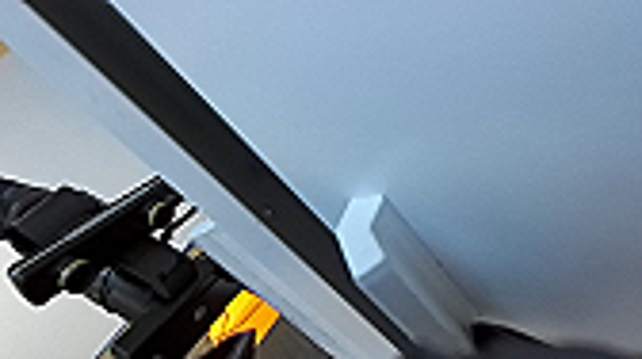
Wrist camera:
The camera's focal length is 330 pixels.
The distance from the camera to the spot at 212,280 is 229 mm.
The distance between the lens and the spot at 154,280 is 211 mm.
The 3D distance between the spot at 150,261 and the spot at 215,307 comes to 55 mm.
The picture puts the spot at 150,261 at a depth of 214 mm.
The spot at 215,307 lies at roughly 232 mm from the camera.
The distance between the lens and the spot at 185,303 is 214 mm.
The range from the camera to the spot at 170,288 is 212 mm.
